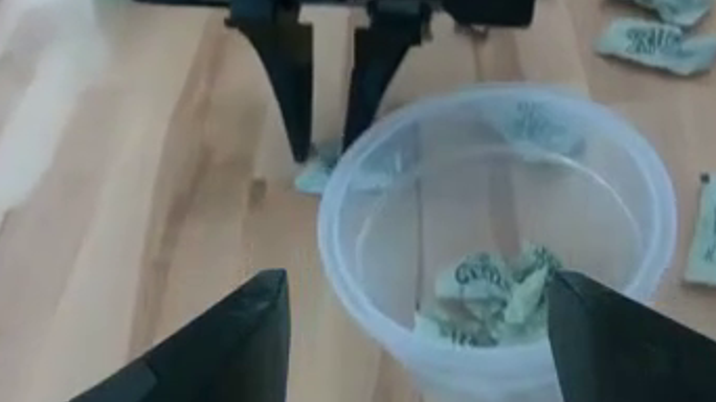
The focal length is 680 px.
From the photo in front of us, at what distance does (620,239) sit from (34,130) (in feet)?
1.158

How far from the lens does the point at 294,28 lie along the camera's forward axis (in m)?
0.325

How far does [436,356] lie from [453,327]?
0.084 meters

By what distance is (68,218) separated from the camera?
363 mm

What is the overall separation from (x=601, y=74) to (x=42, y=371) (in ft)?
1.002

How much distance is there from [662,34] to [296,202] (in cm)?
20.9

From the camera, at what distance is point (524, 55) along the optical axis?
36.9 cm

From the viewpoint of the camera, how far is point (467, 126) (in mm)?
243

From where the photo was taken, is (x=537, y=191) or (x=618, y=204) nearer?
(x=618, y=204)

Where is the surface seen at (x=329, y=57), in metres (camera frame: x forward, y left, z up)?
(0.404, 0.017, 0.086)

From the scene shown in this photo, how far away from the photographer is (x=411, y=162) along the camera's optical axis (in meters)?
0.244

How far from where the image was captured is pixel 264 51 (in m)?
0.314

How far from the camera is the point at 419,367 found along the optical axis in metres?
0.188

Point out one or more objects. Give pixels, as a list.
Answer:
- clear round cup (499, 237)

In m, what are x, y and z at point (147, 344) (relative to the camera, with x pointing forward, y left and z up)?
(0.302, 0.093, -0.063)

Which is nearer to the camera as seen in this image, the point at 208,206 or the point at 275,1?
the point at 275,1

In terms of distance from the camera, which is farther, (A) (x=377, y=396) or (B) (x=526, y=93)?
(A) (x=377, y=396)

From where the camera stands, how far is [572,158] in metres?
0.232
